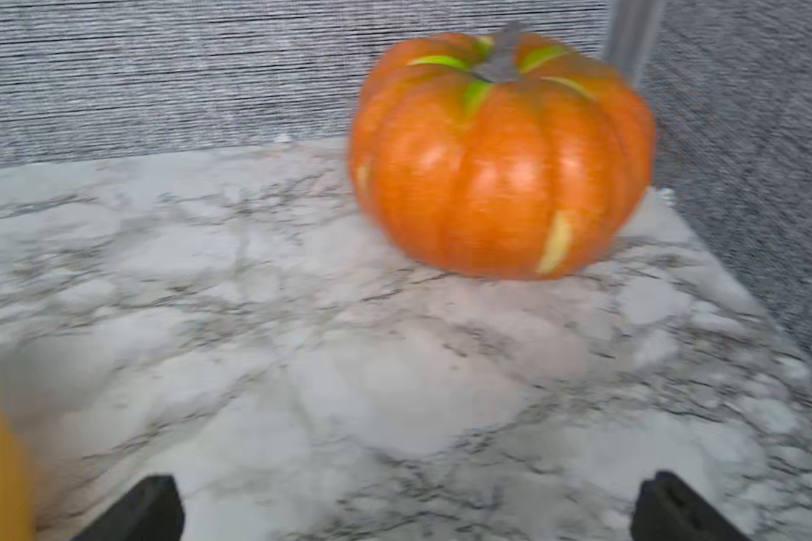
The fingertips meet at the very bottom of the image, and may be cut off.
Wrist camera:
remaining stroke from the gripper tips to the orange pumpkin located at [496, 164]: 21.4 centimeters
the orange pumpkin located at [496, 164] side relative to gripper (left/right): Right
